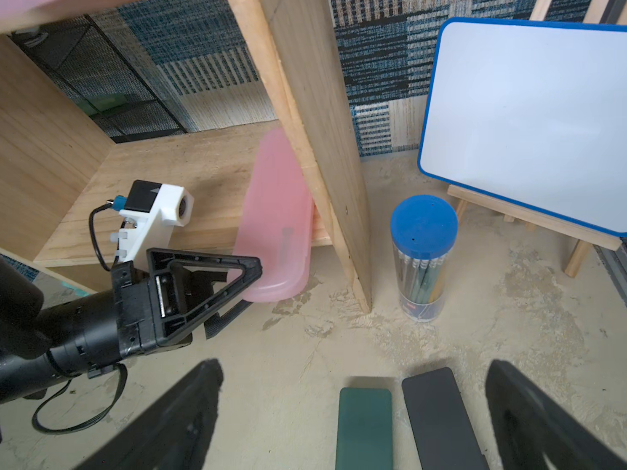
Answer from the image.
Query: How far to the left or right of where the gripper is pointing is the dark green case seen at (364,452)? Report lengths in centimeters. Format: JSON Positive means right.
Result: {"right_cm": 1.3}
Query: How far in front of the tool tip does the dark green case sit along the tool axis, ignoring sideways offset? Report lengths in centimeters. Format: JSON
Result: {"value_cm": 12.8}
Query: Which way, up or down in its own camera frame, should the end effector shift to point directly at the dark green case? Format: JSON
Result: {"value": "down"}
